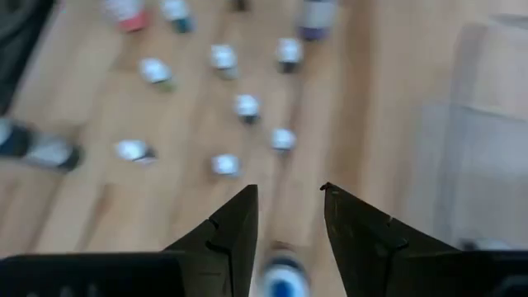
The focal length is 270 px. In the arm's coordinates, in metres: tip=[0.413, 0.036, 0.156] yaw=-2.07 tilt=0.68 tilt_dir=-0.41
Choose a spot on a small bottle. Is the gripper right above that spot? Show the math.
Small bottle: pixel (175, 13)
Where the gripper would land: (290, 219)
Gap right in the image ≈ -0.119 m
Gap up in the image ≈ 0.213 m
Image right, in the arm's axes = (cos(yaw), sin(yaw)) = (cos(-2.07), sin(-2.07)) = (-0.479, -0.878)
Image up, in the arm's axes = (-sin(yaw), cos(yaw)) = (0.878, -0.479)
Move = gap right * image right + gap up * image up = -0.119 * (-0.479, -0.878) + 0.213 * (0.878, -0.479) = (0.244, 0.002) m
New position = tip + move = (0.413, 0.036) + (0.244, 0.002) = (0.657, 0.038) m
Distance to move = sqrt(0.244^2 + 0.002^2) = 0.244 m
Lined up (within 0.02 m)? 0.244 >= 0.02, so no
